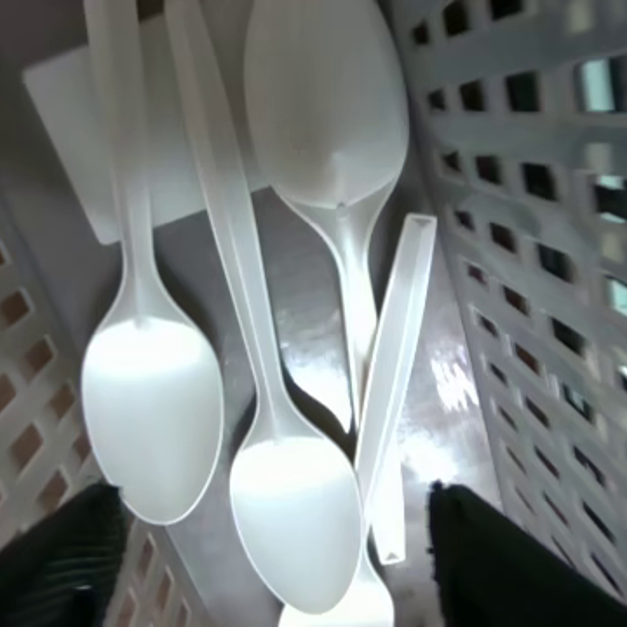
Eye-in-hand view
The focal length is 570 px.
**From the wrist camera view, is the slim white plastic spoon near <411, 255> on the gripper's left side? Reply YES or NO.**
NO.

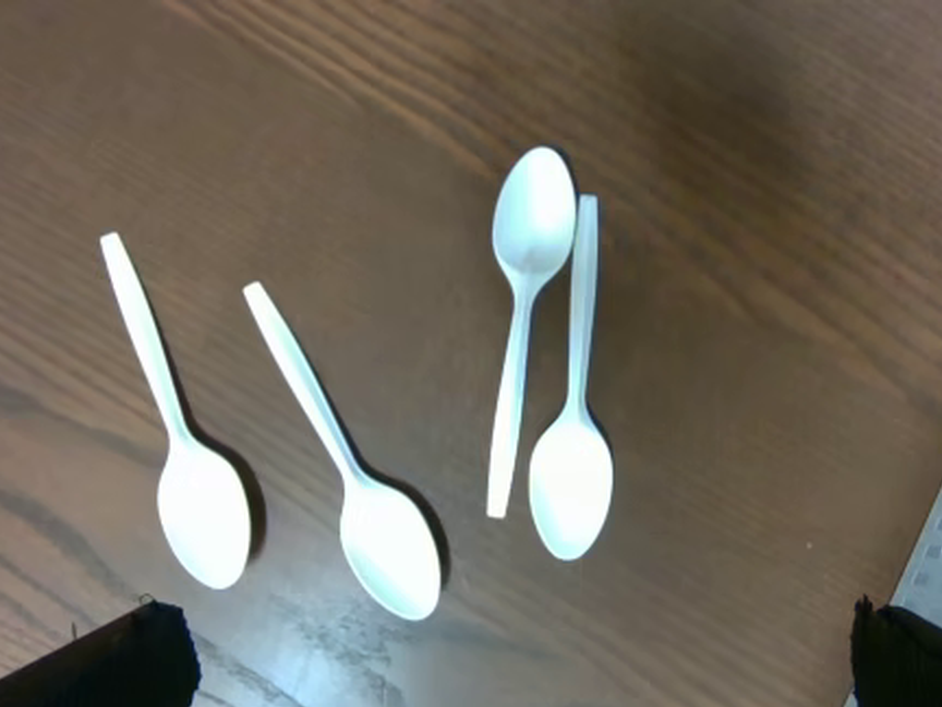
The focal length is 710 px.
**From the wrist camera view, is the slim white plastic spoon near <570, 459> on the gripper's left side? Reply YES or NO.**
NO.

